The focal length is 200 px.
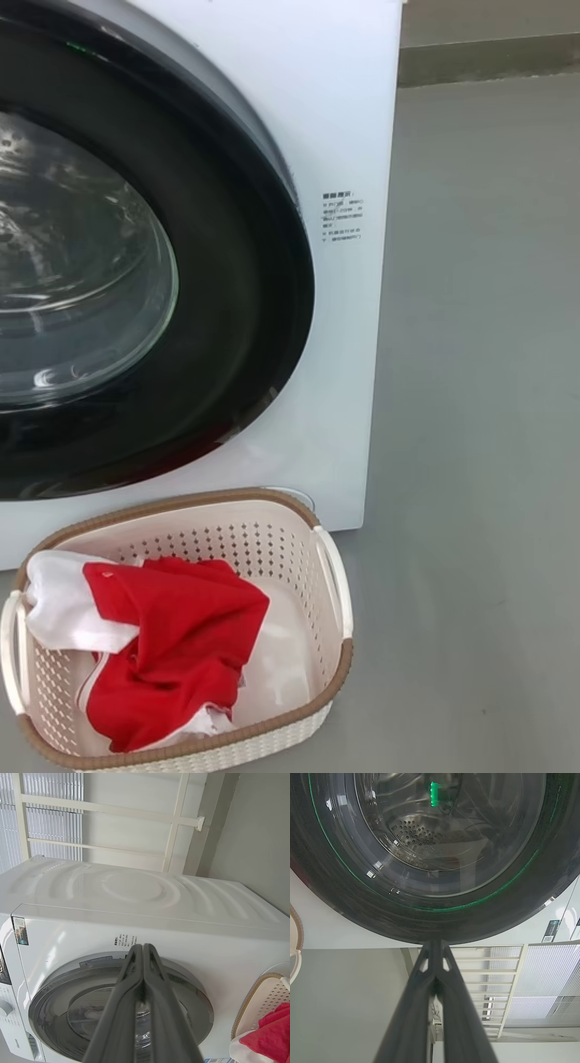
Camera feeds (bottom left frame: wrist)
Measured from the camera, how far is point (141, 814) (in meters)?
1.23

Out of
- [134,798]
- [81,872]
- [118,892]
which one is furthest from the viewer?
[134,798]

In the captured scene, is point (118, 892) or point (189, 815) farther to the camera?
point (189, 815)

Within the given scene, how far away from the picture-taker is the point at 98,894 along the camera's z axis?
535 millimetres

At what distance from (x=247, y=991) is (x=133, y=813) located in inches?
44.87

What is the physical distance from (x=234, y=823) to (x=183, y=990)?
3.024 feet

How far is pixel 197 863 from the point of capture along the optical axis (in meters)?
1.22

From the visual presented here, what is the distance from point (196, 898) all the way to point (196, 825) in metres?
0.81

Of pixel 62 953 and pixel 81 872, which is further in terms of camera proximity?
pixel 81 872

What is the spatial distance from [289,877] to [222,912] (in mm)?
280

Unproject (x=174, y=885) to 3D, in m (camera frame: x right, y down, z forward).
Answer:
(0.101, -0.112, 0.712)

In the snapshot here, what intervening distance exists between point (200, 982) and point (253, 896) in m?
0.42

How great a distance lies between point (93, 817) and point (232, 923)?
1.16 m

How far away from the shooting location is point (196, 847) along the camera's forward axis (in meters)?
1.26

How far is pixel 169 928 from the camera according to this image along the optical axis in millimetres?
434

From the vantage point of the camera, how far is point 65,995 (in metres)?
0.46

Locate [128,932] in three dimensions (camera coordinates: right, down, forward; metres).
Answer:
(-0.036, 0.031, 0.428)

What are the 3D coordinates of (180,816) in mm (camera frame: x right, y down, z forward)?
(210, -610, 1243)

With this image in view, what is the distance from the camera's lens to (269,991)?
503 mm

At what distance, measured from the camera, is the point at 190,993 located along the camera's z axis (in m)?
0.46

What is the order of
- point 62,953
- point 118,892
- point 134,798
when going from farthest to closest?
point 134,798
point 118,892
point 62,953

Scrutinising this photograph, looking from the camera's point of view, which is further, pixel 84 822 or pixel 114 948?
pixel 84 822

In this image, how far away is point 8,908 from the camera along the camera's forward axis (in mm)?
403
